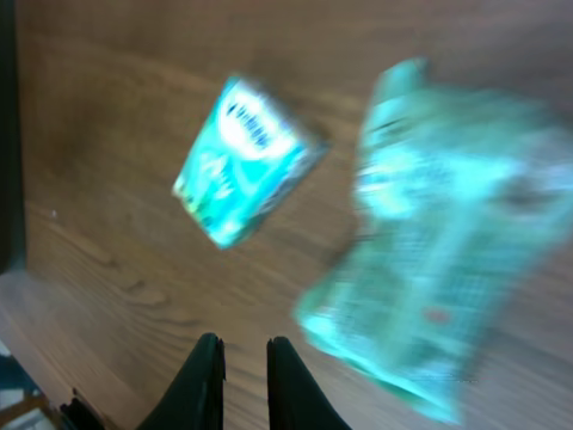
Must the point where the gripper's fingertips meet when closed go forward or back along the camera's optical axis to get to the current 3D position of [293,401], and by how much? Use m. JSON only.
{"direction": "back", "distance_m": 0.031}

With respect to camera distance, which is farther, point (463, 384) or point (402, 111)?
point (463, 384)

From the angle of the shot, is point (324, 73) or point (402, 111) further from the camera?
point (324, 73)

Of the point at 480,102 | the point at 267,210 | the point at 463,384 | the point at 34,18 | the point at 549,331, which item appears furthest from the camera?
the point at 34,18

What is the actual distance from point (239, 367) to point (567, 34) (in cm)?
23.2

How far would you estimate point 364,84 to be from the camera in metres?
0.171

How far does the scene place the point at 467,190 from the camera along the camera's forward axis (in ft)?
0.439

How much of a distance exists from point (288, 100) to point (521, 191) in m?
0.110

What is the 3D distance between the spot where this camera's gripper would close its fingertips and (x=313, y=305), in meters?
0.075

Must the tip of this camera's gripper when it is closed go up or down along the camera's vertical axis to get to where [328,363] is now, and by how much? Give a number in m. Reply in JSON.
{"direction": "down", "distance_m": 0.046}

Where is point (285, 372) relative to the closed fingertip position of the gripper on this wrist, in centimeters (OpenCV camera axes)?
(0.8, -0.5, -2.1)

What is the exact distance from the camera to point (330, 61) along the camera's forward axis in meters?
0.178

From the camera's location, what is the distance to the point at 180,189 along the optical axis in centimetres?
20.6

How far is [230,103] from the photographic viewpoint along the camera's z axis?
17.7 cm

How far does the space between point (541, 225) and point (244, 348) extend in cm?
17.8

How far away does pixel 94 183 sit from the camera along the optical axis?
0.305 meters

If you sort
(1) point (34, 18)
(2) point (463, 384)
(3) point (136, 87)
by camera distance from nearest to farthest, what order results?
(2) point (463, 384) < (3) point (136, 87) < (1) point (34, 18)

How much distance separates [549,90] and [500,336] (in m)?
0.094

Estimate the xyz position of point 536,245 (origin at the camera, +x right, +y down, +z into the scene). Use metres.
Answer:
(0.081, 0.010, 0.132)

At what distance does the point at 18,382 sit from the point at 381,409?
178.8cm

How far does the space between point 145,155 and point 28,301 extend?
0.310m

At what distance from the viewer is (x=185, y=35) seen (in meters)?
0.221

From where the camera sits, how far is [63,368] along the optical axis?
0.416 m

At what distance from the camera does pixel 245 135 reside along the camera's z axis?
176 millimetres

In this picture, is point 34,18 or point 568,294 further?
point 34,18

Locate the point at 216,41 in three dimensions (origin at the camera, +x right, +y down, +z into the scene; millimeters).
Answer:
(-39, -96, 210)

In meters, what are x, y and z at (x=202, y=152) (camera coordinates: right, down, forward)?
(-0.043, -0.032, 0.192)
